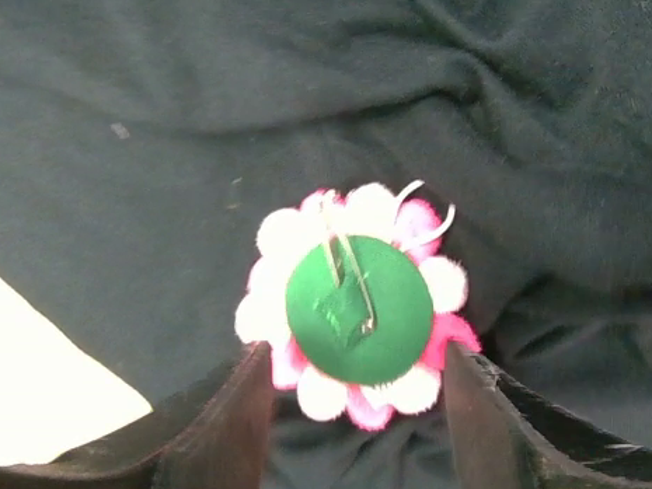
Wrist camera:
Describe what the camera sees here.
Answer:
A flower-shaped brooch with fluffy pink and white edges lies with its green back and metal pin facing up. It sits on a dark, creased cloth, with two dark gripper fingers reaching in from the bottom. A bright white, flat area shows at the left edge.
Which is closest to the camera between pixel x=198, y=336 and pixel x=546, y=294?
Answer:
pixel x=546, y=294
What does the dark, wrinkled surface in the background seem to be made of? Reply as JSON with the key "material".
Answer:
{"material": "fabric"}
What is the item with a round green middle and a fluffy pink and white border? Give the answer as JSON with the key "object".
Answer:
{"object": "flower-shaped brooch"}
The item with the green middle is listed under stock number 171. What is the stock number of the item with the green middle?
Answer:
Stock number 171
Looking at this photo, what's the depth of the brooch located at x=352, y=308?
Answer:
0.148 metres
